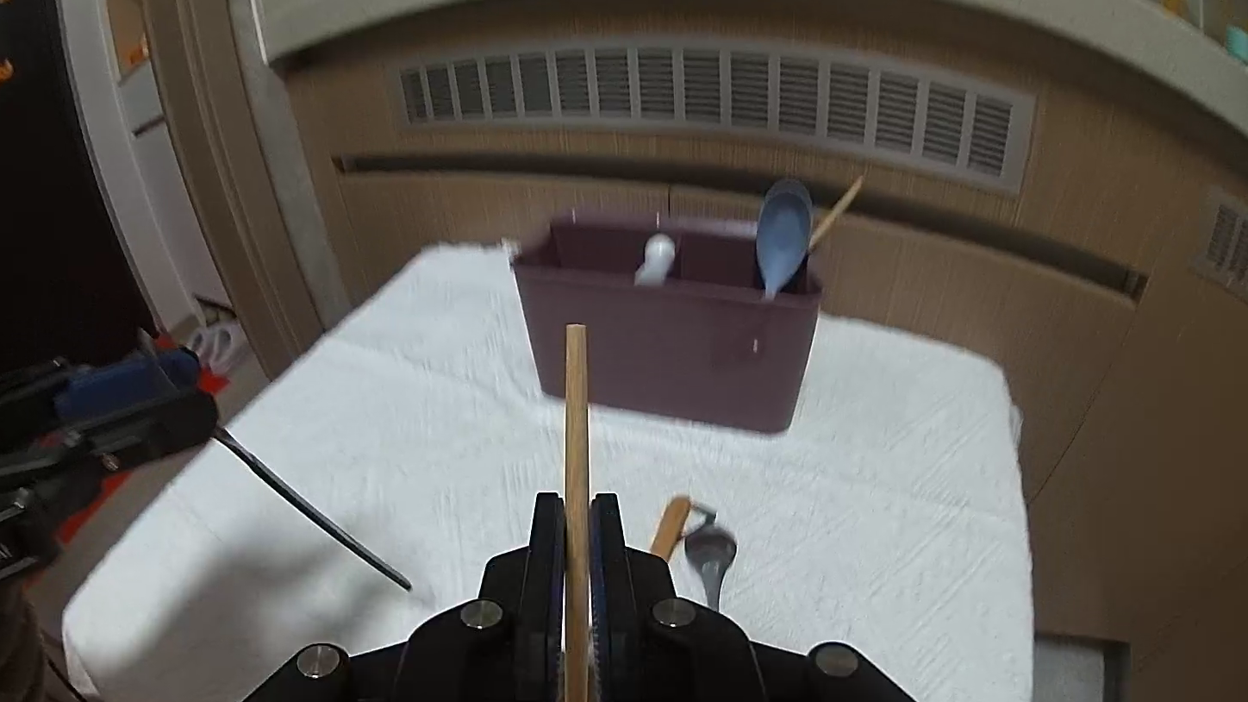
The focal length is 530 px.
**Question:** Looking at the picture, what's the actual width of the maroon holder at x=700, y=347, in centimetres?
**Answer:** I'd put it at 17.7 cm.

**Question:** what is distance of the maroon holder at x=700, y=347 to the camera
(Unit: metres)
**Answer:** About 0.298 m.

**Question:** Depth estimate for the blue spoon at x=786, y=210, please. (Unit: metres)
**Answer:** Close to 0.297 m.

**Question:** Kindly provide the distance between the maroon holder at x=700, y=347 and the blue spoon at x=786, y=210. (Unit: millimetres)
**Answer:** 102 mm or so.

